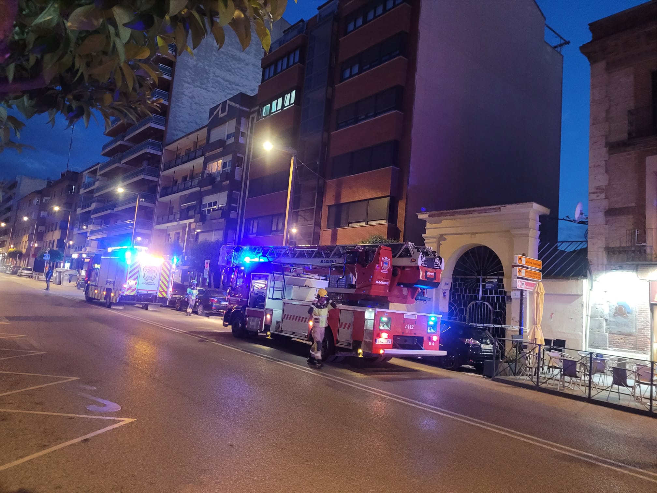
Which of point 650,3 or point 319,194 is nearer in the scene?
point 650,3

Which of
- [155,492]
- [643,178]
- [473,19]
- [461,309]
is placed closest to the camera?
[155,492]

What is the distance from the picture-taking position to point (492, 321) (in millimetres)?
19281

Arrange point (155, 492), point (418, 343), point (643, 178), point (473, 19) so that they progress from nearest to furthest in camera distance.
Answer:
point (155, 492) < point (418, 343) < point (643, 178) < point (473, 19)

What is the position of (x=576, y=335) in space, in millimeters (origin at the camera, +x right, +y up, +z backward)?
(9076, -3255, -16906)

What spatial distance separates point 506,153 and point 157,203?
36.7m

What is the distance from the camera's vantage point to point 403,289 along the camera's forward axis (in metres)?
13.5

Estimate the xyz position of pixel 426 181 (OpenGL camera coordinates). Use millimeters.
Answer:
(5321, 3527, -25234)

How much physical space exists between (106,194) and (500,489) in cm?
6942

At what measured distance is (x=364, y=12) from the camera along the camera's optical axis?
95.4 ft

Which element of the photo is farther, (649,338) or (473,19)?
(473,19)

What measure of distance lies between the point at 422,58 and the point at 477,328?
16813 mm

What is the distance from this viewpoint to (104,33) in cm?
243

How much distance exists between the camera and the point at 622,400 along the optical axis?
11.4 metres

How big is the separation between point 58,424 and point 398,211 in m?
20.5

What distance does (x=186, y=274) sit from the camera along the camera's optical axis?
40.9m

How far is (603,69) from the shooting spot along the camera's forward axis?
699 inches

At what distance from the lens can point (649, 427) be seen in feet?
29.2

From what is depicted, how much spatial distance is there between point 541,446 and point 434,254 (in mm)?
7795

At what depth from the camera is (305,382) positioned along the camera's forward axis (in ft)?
30.6

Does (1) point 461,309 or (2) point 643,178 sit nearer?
(2) point 643,178

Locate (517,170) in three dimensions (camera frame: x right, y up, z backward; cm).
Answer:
(1242, 498, -3045)

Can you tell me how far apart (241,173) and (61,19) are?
38299 millimetres
